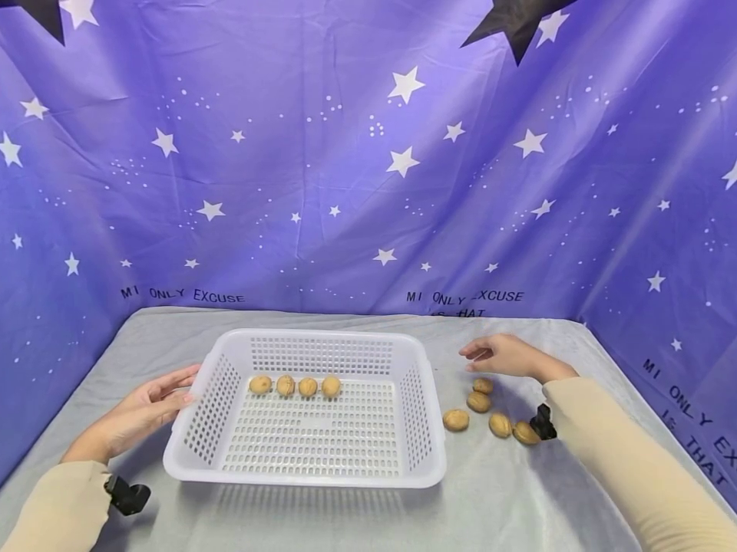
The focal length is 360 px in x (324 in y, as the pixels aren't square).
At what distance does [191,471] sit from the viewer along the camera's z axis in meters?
0.45

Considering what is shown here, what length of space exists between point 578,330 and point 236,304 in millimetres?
748

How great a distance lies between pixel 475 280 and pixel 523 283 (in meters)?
0.11

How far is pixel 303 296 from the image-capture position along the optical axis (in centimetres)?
76.9

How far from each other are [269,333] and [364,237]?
0.25m

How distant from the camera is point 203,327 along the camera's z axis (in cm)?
74.3

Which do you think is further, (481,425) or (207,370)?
(481,425)

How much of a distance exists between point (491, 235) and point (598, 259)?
0.25 meters

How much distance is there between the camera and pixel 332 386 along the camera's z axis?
611mm

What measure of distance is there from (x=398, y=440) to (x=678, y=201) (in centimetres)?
63.9

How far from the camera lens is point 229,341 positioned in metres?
0.59

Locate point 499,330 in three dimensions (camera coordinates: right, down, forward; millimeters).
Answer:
(274, 126, 760)

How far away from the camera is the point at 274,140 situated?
1.841ft

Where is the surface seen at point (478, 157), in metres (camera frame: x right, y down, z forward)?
(0.179, -0.215, 0.591)

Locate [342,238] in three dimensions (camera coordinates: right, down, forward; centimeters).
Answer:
(-4.7, -7.6, 64.6)

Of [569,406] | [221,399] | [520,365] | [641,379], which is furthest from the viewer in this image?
[641,379]

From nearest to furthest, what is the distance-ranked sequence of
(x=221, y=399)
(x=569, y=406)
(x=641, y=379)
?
(x=569, y=406), (x=221, y=399), (x=641, y=379)

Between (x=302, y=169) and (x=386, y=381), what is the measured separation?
443mm

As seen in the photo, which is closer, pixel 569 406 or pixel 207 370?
pixel 569 406

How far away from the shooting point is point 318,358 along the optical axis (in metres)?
0.64

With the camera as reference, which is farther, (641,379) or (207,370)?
(641,379)

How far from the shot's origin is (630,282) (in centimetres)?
69.8

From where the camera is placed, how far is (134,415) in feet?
1.43
